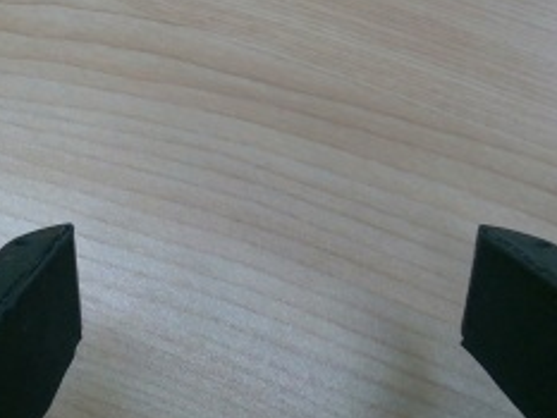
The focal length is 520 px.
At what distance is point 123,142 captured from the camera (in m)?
0.14

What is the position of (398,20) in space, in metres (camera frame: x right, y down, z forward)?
(0.037, -0.060, 0.171)

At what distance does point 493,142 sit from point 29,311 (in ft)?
0.42

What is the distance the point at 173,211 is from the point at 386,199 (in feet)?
0.18

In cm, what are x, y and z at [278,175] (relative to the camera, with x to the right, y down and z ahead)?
(0.0, -0.9, 13.9)

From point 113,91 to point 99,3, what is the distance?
37 mm

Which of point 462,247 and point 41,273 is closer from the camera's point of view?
point 41,273

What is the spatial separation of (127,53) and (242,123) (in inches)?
1.66

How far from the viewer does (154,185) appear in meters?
0.13

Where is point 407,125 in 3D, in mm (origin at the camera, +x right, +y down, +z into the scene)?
(36, -24, 151)

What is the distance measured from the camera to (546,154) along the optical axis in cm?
15.2

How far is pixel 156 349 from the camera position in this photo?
0.374ft

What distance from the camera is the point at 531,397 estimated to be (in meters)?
0.08

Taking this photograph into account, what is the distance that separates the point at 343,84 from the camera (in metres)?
0.16

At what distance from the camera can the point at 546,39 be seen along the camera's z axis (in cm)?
17.3

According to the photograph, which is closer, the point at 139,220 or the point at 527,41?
the point at 139,220

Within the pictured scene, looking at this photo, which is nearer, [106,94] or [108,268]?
[108,268]

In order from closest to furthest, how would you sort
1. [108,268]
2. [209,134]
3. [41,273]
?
1. [41,273]
2. [108,268]
3. [209,134]

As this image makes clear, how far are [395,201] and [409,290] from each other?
24 mm

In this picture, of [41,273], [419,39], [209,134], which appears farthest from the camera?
[419,39]

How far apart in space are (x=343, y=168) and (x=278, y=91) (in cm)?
3.0

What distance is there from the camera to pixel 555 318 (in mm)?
77

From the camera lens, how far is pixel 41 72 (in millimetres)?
146
